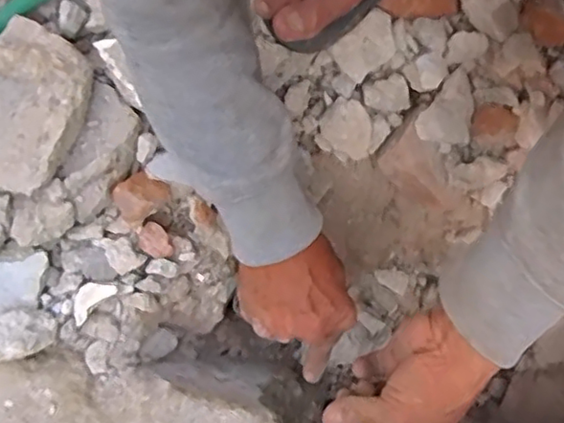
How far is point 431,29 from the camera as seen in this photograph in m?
0.576

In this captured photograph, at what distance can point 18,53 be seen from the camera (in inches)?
19.82

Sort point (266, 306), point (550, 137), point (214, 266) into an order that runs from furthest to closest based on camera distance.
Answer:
point (214, 266) → point (266, 306) → point (550, 137)

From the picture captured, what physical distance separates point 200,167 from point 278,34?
0.156 meters

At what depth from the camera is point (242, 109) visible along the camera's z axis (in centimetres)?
42.8

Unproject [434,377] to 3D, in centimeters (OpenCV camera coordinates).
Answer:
(10.8, 11.7, 45.6)

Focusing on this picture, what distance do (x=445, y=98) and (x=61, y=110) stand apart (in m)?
0.337

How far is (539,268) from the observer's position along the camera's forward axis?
0.398 m

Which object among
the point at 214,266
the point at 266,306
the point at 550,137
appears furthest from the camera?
the point at 214,266

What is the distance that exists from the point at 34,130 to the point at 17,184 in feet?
0.152

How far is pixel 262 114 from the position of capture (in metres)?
0.443

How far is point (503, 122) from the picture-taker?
564mm

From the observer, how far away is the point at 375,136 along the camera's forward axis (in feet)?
1.957

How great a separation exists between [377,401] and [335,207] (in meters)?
0.211

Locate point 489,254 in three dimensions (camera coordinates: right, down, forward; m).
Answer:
(0.145, 0.028, 0.443)

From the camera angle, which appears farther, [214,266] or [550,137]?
[214,266]

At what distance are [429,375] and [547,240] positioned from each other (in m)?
0.131

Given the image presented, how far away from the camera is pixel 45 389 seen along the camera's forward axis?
1.678 ft

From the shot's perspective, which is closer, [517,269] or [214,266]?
[517,269]

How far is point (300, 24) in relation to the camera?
0.516 meters

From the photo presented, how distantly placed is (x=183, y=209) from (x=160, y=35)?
239mm

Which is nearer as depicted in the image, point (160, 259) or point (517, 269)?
point (517, 269)

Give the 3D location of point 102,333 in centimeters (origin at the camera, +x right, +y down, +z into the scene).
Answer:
(-15.3, 10.2, 53.8)
